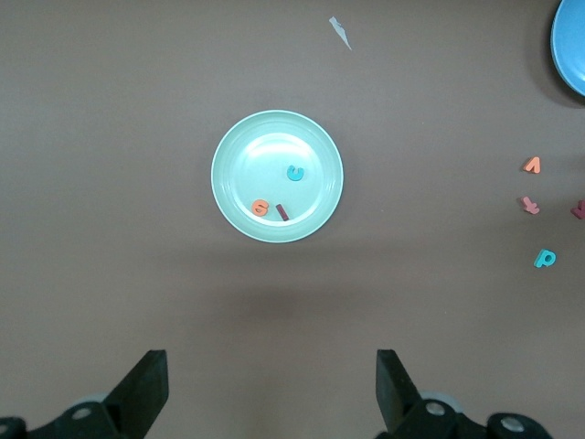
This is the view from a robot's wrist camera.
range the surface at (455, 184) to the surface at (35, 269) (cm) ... 69.1
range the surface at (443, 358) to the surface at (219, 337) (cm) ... 38.0
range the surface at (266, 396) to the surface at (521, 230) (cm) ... 50.5
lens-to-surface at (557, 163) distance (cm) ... 55.3
